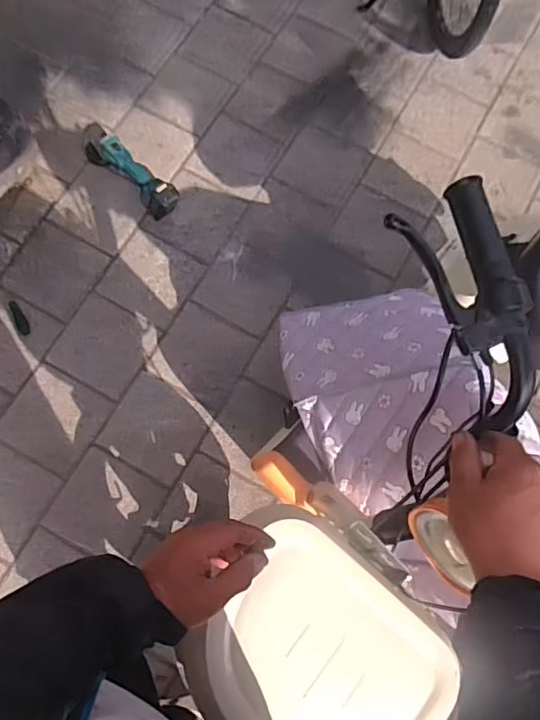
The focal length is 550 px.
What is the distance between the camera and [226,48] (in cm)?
195.1

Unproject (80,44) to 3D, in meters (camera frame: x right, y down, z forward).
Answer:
(-0.639, -1.036, 1.897)

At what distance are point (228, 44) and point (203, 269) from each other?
32.85 inches

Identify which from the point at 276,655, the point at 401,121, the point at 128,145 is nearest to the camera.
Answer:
the point at 276,655

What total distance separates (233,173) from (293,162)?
0.200m

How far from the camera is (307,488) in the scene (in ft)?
3.858

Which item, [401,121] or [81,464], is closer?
[81,464]

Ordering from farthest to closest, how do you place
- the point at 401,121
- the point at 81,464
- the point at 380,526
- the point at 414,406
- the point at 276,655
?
1. the point at 401,121
2. the point at 81,464
3. the point at 414,406
4. the point at 380,526
5. the point at 276,655

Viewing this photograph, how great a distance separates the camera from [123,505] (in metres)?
1.384

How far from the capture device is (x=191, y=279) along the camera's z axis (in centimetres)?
164.4

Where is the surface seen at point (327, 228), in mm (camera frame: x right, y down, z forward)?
(167, -396, 1782)

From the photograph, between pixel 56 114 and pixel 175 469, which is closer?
pixel 175 469

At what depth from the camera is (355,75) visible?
6.568 ft

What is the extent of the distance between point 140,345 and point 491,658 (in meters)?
1.298

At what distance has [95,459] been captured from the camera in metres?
1.412

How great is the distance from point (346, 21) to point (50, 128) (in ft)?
3.545

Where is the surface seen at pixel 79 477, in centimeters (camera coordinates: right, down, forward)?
(-51.0, 31.5, 139.0)

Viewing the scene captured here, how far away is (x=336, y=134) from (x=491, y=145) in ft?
1.656

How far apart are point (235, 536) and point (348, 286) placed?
129.7 centimetres

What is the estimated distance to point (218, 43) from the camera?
76.85 inches

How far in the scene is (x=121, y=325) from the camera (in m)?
1.555

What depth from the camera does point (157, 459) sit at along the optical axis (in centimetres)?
144.7

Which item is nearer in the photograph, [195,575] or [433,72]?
[195,575]
